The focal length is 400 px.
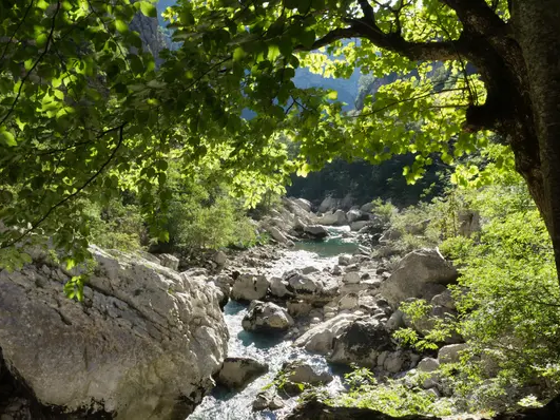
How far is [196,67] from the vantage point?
71.3 inches

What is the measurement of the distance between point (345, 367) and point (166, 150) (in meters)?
9.74

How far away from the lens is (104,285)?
7606mm

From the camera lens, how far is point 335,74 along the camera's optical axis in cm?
524

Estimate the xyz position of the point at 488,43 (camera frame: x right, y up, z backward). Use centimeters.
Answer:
(158, 126, -300)

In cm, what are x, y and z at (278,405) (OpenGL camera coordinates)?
(-2, -431, -886)

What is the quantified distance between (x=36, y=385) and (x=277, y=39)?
22.7 feet

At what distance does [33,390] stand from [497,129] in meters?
7.26

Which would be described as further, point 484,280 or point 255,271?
point 255,271

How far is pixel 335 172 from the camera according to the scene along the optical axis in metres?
65.3

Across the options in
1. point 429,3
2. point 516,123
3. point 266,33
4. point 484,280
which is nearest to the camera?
point 266,33

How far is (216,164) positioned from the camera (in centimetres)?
433

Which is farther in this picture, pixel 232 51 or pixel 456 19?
pixel 456 19

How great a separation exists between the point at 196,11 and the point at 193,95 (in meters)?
2.81

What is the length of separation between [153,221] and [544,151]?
2.50 metres

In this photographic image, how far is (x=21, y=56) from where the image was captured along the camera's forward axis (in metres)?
1.92

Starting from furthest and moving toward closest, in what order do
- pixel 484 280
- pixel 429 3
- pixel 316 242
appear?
pixel 316 242
pixel 484 280
pixel 429 3

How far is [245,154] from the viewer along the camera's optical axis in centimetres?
315

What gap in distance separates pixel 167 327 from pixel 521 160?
650 cm

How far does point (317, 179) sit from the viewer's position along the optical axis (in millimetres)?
68407

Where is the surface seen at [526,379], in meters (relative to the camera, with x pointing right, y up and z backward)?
(3.07, -2.10, -4.90)

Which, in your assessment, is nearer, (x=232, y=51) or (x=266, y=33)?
(x=266, y=33)

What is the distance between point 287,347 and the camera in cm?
1221
